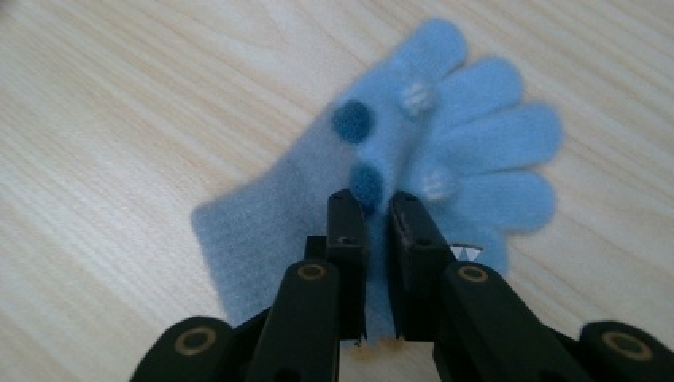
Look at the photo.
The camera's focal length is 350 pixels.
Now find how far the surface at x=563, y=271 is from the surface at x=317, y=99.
roughly 10.0 cm
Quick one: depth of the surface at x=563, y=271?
roughly 11.2 cm
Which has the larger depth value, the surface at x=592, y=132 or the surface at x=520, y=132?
the surface at x=592, y=132
